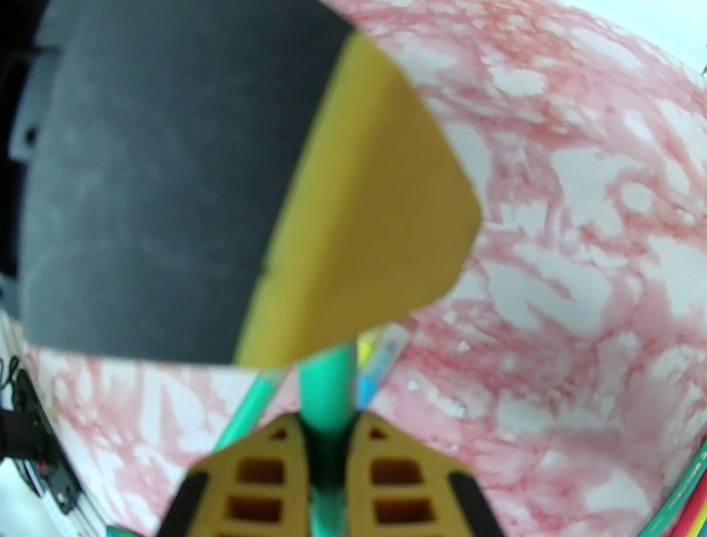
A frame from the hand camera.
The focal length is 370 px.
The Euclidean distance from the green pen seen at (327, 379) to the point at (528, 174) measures 21.3 cm.
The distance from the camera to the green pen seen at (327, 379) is 7.6 cm.
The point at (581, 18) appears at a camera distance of 25.1 cm.
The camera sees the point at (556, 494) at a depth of 14.6 cm.
